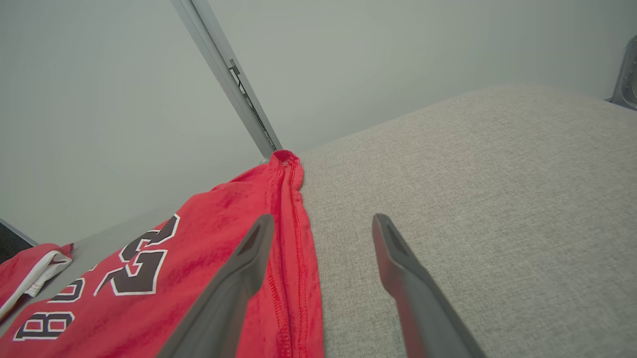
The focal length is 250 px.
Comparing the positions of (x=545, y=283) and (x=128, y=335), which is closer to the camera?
(x=545, y=283)

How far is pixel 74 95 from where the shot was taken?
1.901 ft

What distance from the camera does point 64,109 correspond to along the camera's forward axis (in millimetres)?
595

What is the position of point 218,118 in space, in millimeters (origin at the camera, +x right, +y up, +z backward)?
(-264, 213, -642)

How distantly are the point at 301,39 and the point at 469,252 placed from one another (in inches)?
22.15

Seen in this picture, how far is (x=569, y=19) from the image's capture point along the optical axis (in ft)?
1.72

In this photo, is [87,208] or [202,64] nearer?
[202,64]

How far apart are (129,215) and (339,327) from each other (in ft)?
3.04

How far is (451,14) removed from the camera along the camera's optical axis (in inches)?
20.51

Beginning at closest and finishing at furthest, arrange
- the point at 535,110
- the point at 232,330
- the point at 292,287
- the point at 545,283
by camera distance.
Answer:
the point at 232,330
the point at 545,283
the point at 292,287
the point at 535,110

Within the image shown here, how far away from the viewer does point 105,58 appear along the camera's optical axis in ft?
1.77

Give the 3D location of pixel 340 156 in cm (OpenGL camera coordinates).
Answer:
(2.9, 5.7, -32.8)

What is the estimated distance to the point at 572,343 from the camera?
0.362 ft

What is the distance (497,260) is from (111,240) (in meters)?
0.50

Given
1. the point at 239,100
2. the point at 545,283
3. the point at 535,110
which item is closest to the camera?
the point at 545,283

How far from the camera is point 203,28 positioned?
20.72 inches

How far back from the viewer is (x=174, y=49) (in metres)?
0.54

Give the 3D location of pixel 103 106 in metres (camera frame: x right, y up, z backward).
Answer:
(-0.545, 0.235, -0.601)

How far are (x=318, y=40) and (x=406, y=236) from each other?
528 mm

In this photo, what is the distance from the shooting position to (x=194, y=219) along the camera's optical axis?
9.99 inches

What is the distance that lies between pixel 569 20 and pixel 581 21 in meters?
0.03

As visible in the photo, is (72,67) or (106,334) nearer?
(106,334)

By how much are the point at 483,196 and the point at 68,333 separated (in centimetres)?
34.7
